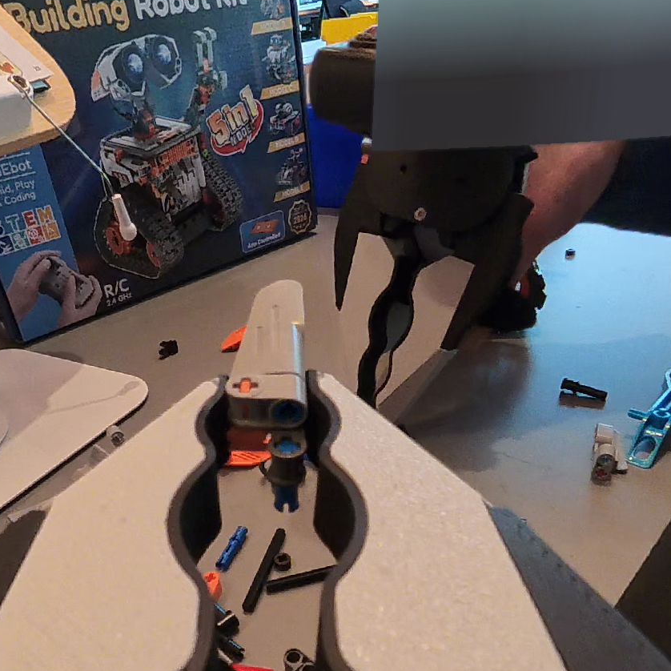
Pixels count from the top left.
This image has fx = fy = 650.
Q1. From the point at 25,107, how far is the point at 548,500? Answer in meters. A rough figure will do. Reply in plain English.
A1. The point at 25,107 and the point at 548,500 sit about 0.33 m from each other.

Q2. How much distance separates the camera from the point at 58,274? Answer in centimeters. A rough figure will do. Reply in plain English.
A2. Looking through the camera, the point at 58,274 is about 49 cm away.

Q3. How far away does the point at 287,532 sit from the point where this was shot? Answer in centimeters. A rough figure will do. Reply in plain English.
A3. Relative to the camera, the point at 287,532 sits at a depth of 28 cm.

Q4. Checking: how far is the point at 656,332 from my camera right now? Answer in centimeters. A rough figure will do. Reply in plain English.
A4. The camera is separated from the point at 656,332 by 44 cm.

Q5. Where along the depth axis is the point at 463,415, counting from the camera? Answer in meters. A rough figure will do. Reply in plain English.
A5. Seen from the camera, the point at 463,415 lies at a depth of 0.37 m.

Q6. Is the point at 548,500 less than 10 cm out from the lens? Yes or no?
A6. No.

